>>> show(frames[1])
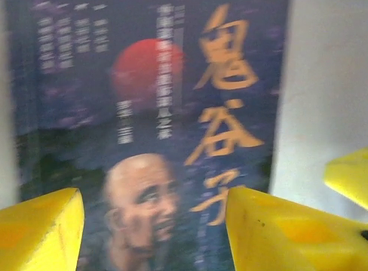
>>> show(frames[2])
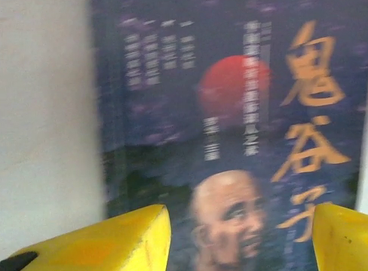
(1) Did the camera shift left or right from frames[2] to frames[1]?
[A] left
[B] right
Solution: [B] right
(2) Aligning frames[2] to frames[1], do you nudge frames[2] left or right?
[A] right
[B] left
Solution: [B] left
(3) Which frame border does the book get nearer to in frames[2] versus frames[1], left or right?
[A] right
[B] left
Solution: [A] right
